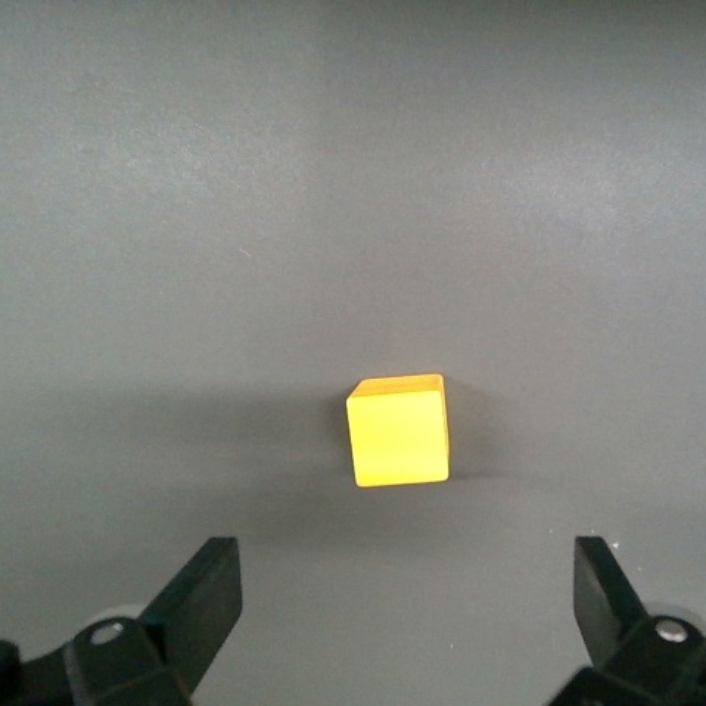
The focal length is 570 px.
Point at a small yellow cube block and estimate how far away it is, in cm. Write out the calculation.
Location: (395, 431)
Endpoints: (394, 377), (403, 483)
Span in pixels = √((403 − 394)² + (483 − 377)²) = 106 px
True span ≈ 6.0 cm
Distance = focal length × true span / span in pixels = 570 × 6.0 / 106 = 32.3 cm
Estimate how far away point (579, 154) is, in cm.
32.7
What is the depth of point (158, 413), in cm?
35.3
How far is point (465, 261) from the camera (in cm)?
33.6
